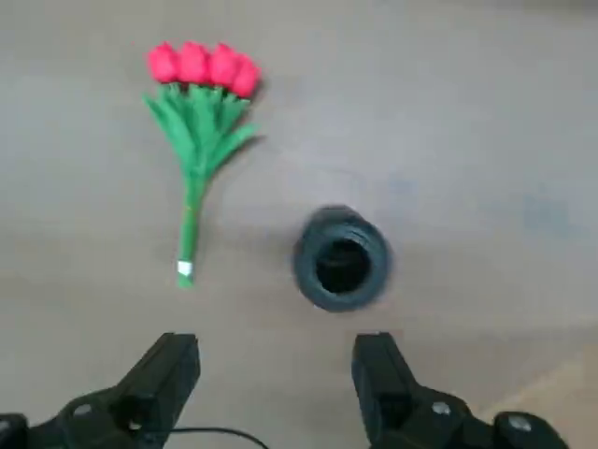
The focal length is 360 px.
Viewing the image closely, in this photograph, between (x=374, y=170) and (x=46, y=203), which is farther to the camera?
(x=46, y=203)

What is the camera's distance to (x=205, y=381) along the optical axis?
1.855 ft

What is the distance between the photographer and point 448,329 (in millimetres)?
533

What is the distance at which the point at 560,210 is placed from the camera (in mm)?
503

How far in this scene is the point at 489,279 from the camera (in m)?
0.52

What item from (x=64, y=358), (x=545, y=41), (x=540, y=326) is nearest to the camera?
(x=545, y=41)

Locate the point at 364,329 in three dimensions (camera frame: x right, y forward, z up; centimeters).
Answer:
(9.4, 54.0, -15.1)

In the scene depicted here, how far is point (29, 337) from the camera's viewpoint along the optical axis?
0.57 metres

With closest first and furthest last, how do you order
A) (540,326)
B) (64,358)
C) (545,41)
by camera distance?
(545,41) < (540,326) < (64,358)

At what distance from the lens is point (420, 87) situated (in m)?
0.50

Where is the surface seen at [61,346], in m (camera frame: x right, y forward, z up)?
(-0.385, 0.573, -0.189)

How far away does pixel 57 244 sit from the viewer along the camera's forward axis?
553mm

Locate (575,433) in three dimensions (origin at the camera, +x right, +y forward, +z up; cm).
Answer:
(33.0, 43.4, -24.8)

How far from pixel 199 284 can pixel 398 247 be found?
0.989 feet

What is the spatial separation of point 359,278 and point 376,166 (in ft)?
0.72

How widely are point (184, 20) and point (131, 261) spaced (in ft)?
1.18

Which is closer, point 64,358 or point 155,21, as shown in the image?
point 155,21

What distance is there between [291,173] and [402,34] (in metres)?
0.24

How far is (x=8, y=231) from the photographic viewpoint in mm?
555

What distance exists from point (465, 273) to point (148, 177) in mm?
486

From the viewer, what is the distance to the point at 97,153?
1.747 ft

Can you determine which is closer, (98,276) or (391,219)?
(391,219)

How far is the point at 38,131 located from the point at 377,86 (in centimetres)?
50.1
